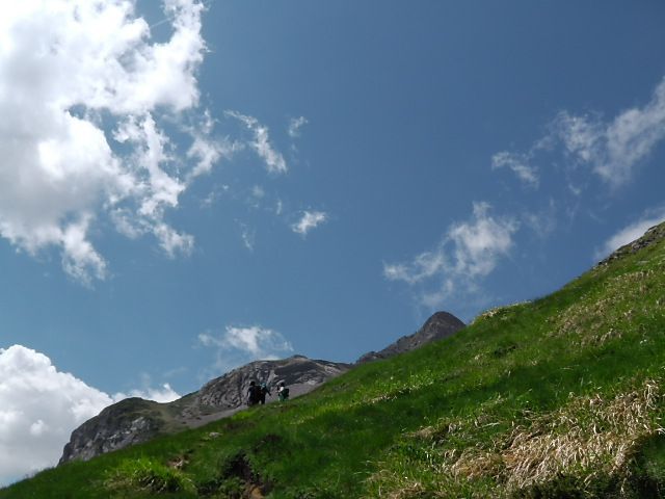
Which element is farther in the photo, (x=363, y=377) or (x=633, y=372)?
(x=363, y=377)

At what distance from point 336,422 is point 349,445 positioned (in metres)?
3.08

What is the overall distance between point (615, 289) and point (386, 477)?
19465mm

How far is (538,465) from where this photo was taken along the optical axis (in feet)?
40.7

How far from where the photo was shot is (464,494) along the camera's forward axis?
12.5m

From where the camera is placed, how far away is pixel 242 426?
27750 mm

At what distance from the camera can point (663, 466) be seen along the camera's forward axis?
35.3 feet

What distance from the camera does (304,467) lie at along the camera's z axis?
16625mm

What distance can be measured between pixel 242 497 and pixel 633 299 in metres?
18.4

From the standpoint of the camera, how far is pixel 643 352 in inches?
681

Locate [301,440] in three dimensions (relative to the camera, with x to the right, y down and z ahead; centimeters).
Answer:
(-94, 587, 1850)

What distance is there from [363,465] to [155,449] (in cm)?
1115

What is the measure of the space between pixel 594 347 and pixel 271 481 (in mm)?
11910

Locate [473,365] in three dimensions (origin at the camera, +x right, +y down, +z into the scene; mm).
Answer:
(6274, 5162, 26766)

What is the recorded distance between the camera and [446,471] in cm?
1384

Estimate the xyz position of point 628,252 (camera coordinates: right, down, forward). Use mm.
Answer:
(22561, 198, 45844)

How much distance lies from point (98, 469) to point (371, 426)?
9798 millimetres

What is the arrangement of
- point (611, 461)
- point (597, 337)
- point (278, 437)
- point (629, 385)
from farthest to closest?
point (597, 337) > point (278, 437) > point (629, 385) > point (611, 461)

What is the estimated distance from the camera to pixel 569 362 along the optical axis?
1945 cm

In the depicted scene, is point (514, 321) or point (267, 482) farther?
point (514, 321)

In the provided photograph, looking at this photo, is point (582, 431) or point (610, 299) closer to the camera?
point (582, 431)

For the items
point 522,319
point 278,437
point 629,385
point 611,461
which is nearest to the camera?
point 611,461

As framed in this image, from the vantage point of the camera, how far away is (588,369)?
17.3 meters
